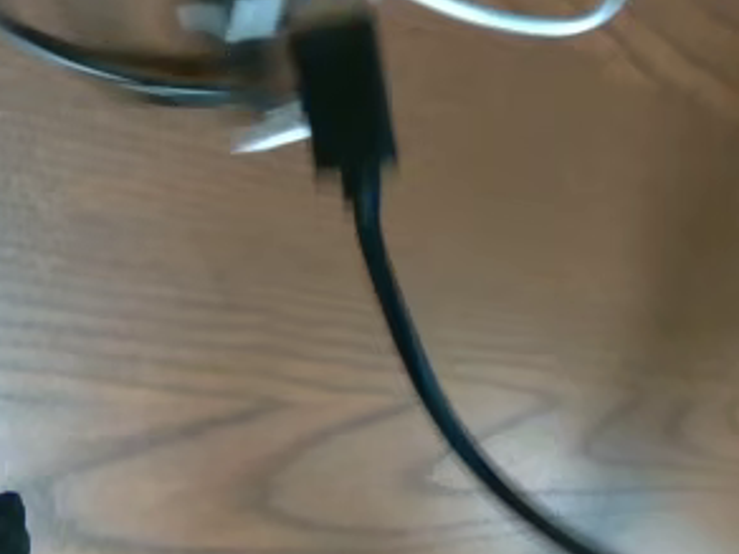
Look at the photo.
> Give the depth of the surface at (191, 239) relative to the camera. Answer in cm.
29.8 cm
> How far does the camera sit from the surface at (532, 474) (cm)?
48.9 cm
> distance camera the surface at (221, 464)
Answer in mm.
348 mm
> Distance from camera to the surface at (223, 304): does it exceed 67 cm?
no
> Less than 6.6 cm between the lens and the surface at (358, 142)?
no
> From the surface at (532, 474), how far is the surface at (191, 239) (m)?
0.281 m
